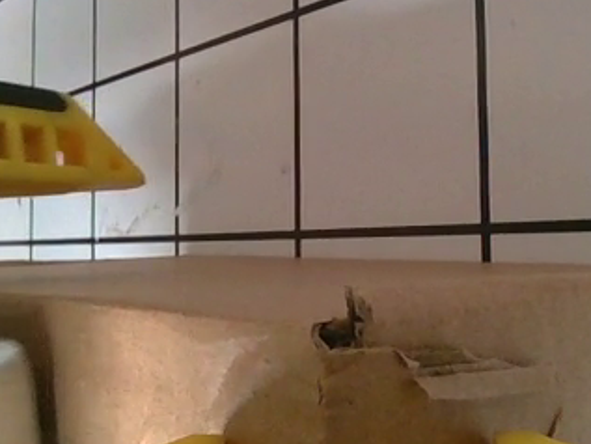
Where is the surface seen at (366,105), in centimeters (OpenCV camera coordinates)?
(2.9, -4.7, 29.7)

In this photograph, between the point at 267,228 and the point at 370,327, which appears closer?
the point at 370,327

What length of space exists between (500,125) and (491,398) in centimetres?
17.2

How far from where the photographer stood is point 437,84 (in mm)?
269

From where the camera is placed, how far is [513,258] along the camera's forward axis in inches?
9.59

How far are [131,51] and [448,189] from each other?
0.253m

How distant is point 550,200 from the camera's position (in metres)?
0.233

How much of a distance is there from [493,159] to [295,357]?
0.185m

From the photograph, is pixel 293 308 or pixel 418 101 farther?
pixel 418 101

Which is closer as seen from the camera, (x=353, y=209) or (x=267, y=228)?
(x=353, y=209)

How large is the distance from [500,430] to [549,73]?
0.170 meters

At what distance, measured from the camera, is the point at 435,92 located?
27.0 cm

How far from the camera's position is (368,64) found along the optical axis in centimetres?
29.6

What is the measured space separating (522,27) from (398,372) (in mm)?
190

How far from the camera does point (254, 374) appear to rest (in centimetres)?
8.7

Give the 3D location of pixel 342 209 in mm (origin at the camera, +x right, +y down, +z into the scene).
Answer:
(20, -5, 307)

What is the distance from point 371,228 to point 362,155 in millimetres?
30

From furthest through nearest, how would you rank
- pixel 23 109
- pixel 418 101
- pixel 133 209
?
pixel 133 209 → pixel 418 101 → pixel 23 109

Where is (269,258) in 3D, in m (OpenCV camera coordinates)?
(-0.011, 0.016, 0.335)

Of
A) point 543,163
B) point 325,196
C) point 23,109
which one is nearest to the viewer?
point 23,109

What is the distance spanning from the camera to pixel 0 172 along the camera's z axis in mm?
192

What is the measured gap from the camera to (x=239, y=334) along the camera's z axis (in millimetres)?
90

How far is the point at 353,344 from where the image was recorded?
82 millimetres
